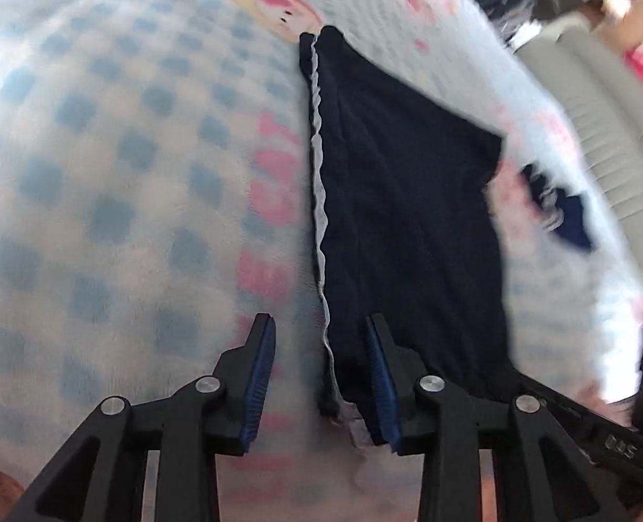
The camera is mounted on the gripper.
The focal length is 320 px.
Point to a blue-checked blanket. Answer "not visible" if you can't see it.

77,185

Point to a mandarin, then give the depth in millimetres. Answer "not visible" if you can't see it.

not visible

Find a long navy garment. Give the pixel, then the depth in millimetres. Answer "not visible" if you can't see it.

407,206, 181mm

